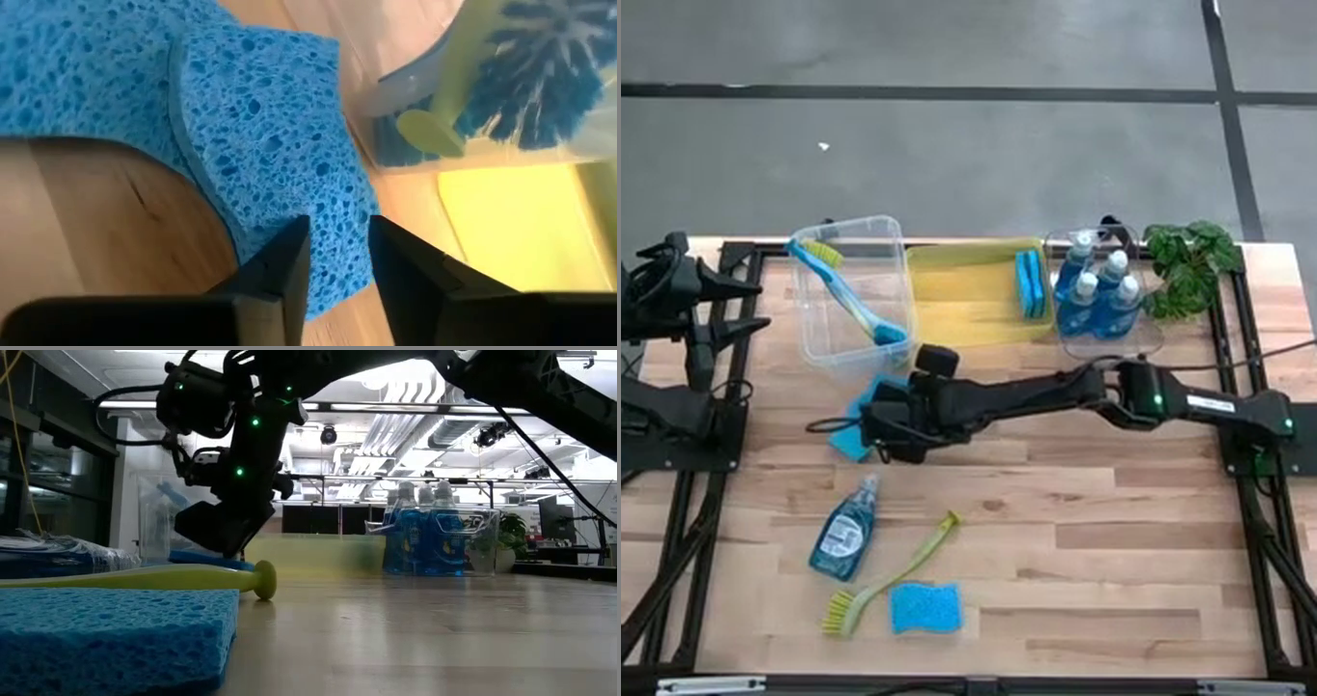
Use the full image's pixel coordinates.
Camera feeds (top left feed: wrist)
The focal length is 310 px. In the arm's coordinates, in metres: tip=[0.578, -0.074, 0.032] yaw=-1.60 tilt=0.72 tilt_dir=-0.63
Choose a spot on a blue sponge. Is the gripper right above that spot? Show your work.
Blue sponge: pixel (279, 145)
Going straight down, the gripper lands at: (340, 225)
Gap right in the image ≈ -0.023 m
Gap up in the image ≈ 0.027 m
Image right, in the arm's axes = (cos(yaw), sin(yaw)) = (cos(-1.60), sin(-1.60)) = (-0.029, -1.000)
Image up, in the arm's axes = (-sin(yaw), cos(yaw)) = (1.000, -0.029)
Move = gap right * image right + gap up * image up = -0.023 * (-0.029, -1.000) + 0.027 * (1.000, -0.029) = (0.028, 0.022) m
New position = tip + move = (0.578, -0.074) + (0.028, 0.022) = (0.606, -0.052) m
Length of the move = sqrt(0.028^2 + 0.022^2) = 0.036 m
Lined up (within 0.02 m)? 0.036 >= 0.02, so no
